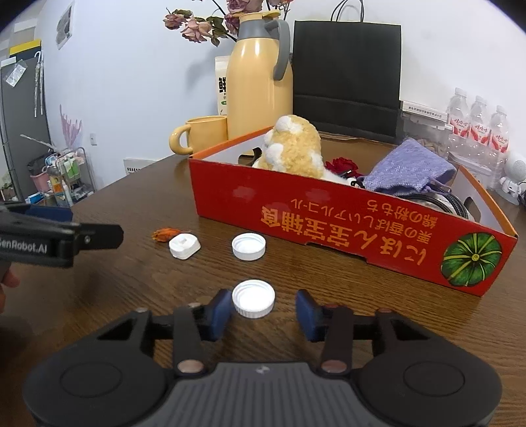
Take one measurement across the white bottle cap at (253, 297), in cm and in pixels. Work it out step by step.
True size ≈ 2.9 cm
Opposite edges: (253, 279), (253, 319)
Size in pixels = 319 - 279 = 40 px
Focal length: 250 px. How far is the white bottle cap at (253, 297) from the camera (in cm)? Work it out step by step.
Depth = focal length × true size / size in pixels = 250 × 2.9 / 40 = 18.1 cm
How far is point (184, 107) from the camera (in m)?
0.796
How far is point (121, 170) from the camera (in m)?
1.195
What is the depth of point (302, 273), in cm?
20.2
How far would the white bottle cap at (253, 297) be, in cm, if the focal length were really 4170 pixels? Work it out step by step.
Depth = focal length × true size / size in pixels = 4170 × 2.9 / 40 = 302.3 cm
